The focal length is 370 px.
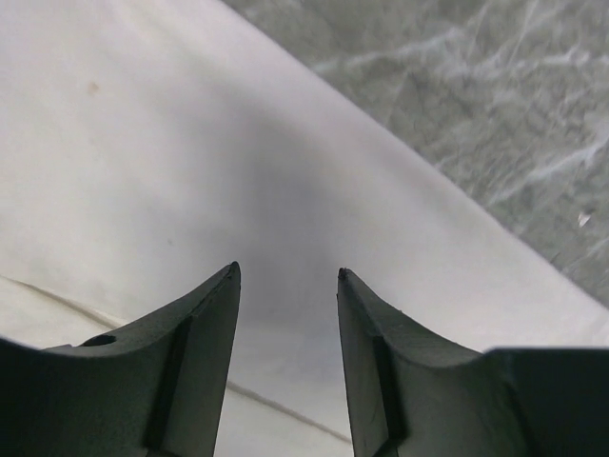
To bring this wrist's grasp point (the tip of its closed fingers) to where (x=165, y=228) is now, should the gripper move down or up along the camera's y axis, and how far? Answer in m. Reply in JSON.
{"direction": "up", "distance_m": 0.019}

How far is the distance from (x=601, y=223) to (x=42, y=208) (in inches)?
11.55

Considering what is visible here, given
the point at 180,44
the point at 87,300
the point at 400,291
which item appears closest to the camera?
the point at 180,44

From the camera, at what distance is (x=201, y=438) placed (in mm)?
97

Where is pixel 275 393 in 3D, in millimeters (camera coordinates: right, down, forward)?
(-15, 91, 208)

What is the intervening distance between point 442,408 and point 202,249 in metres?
0.14

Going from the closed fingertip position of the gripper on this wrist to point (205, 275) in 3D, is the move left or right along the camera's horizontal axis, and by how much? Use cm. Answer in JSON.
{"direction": "left", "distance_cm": 3.9}

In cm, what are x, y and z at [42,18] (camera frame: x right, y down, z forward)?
(-8.6, -7.0, 12.2)

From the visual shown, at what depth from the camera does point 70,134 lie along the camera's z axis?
0.447 ft

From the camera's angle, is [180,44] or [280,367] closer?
[180,44]

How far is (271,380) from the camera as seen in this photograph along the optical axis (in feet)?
0.67

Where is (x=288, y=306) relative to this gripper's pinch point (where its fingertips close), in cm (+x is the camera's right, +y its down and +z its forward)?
(-0.1, 2.0, 3.9)

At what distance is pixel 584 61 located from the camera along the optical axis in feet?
0.59

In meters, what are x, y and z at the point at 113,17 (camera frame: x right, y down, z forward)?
(-0.065, -0.073, 0.127)

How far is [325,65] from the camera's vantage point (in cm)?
15.0

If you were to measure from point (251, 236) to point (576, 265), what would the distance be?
8.04 inches

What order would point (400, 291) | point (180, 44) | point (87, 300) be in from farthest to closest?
point (400, 291), point (87, 300), point (180, 44)

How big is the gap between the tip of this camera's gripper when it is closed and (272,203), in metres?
0.04

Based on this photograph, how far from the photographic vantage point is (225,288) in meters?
0.12

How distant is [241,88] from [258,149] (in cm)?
2.5

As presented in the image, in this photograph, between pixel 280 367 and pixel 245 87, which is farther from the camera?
pixel 280 367

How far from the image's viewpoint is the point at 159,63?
13.5cm

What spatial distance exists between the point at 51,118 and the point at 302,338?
148 millimetres

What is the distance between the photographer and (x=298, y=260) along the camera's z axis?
179 mm

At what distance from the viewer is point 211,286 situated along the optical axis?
0.12m

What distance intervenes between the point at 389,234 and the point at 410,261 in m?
0.02
